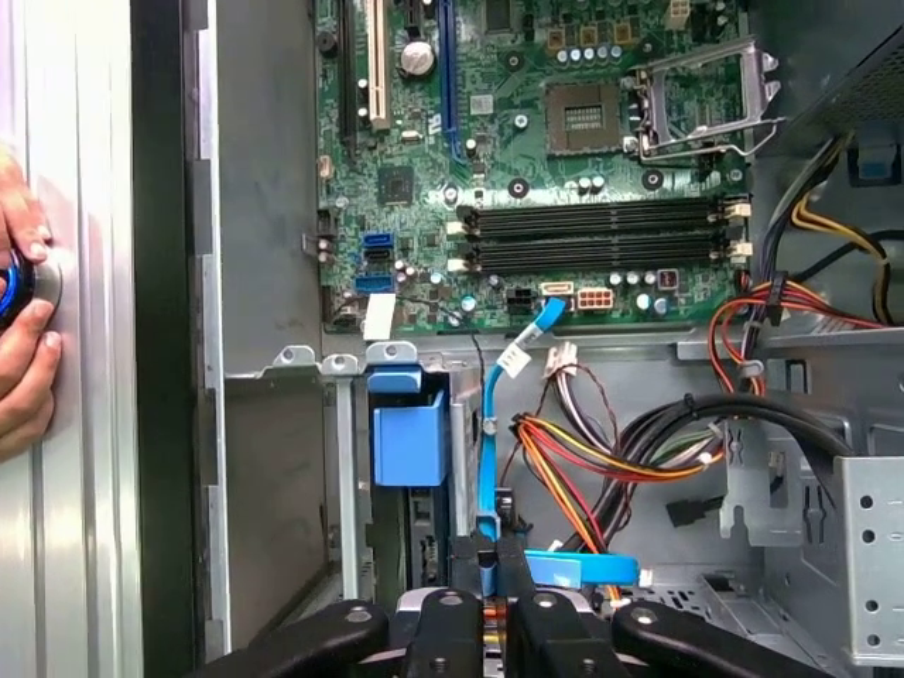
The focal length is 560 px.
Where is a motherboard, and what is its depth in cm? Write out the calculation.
Pixel: (519, 154)
Edges: (318, 166), (746, 166)
Span in pixels = 746 - 318 = 428 px
True span ≈ 24.1 cm
Distance from the camera = focal length · true span / span in pixels = 560 · 24.1 / 428 = 31.5 cm
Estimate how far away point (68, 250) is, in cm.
37.7
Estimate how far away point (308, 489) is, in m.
0.32
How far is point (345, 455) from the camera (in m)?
0.19
